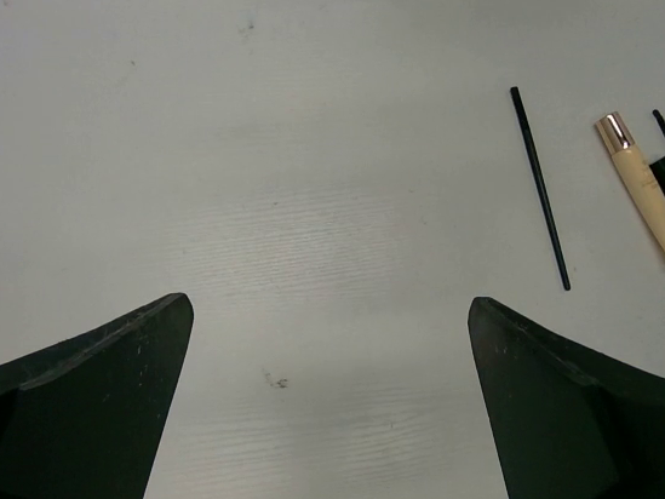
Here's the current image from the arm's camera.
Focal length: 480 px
What distance separates the long pencil seen at (540, 188) from the camera?
[A] 0.353 metres [B] 0.749 metres [C] 0.167 metres [D] 1.588 metres

A

What distance is the spot at pixel (234, 51) from the camera at?
[A] 0.714 metres [B] 0.370 metres

B

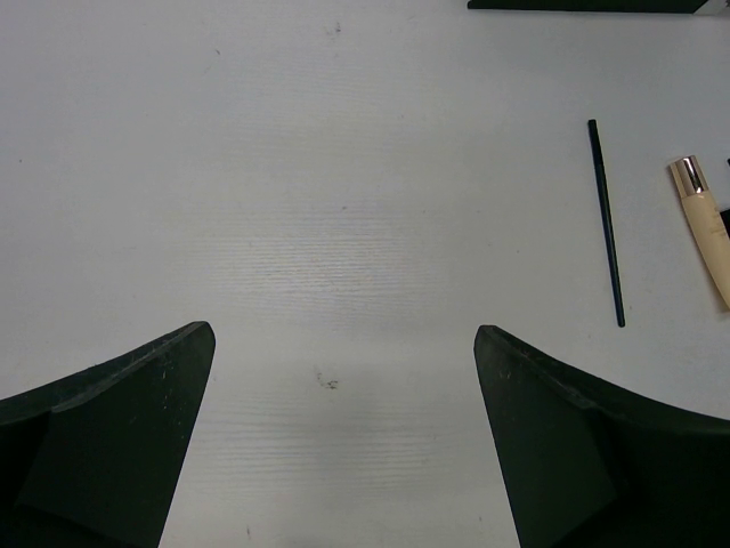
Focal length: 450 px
What distance separates the spot at pixel (602, 372) from the camera?
[A] 0.516 metres [B] 0.329 metres

B

What distance is the black pencil seen at (606, 223) from the camera at?
[A] 0.736 metres [B] 1.599 metres [C] 0.339 metres

C

